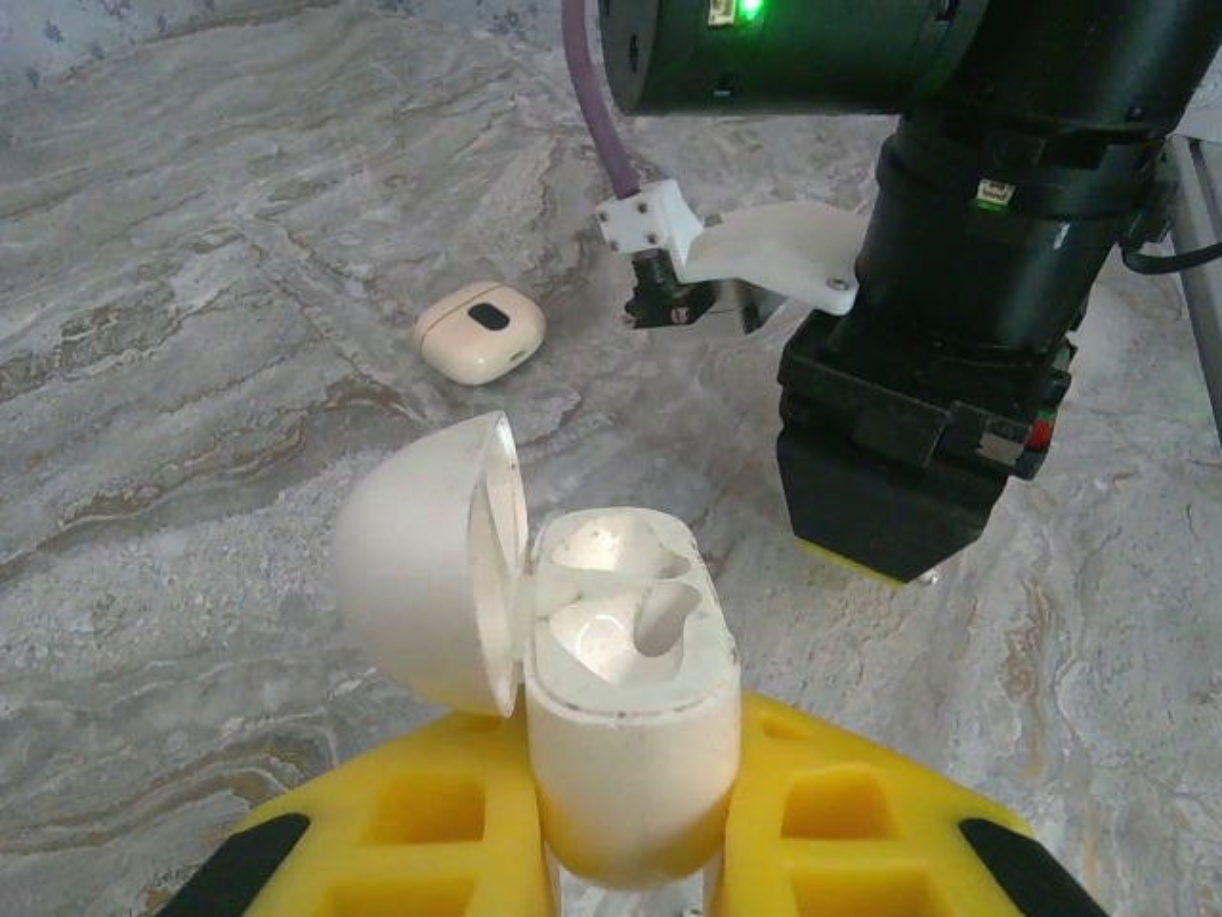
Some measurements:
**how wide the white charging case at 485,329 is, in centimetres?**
5.2

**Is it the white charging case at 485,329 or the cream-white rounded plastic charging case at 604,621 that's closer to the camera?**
cream-white rounded plastic charging case

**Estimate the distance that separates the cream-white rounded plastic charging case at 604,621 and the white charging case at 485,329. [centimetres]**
25.7

